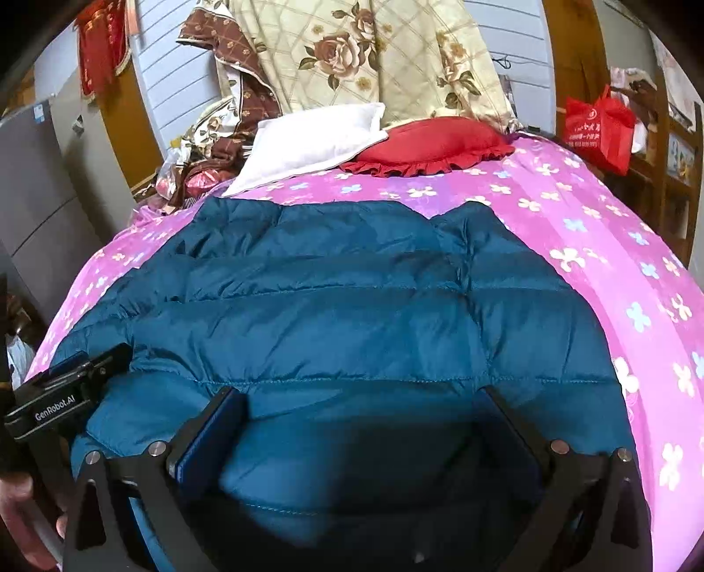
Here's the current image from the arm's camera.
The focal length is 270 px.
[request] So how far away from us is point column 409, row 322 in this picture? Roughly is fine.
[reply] The camera is 5 inches from point column 409, row 322.
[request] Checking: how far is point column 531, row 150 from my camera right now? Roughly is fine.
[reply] Somewhere near 18 inches.
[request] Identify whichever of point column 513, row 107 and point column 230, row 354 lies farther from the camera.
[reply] Point column 513, row 107 is deeper.
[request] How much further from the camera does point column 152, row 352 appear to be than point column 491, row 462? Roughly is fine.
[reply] 2 inches more distance.
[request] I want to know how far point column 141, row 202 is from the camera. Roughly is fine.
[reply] I'd say 30 inches.
